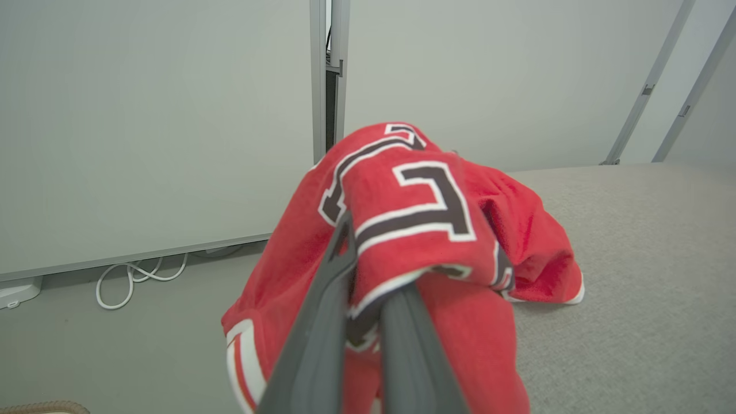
Which of point (557, 233) and the jersey seen at (414, 195) is the camera farther from?
point (557, 233)

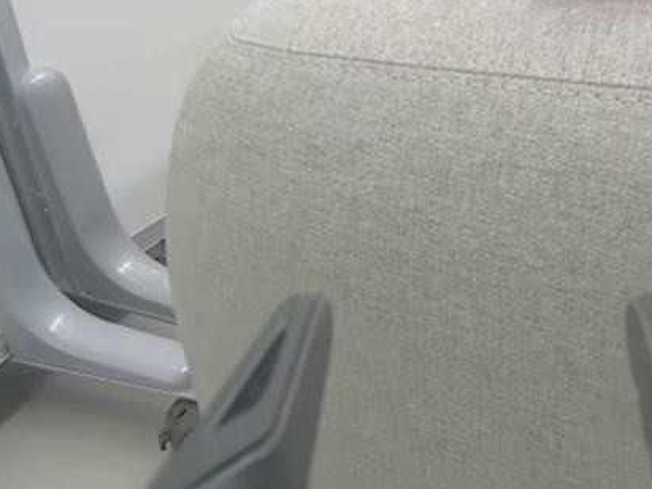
Which of point (398, 365) and point (134, 431) is the camera farther from?
point (134, 431)

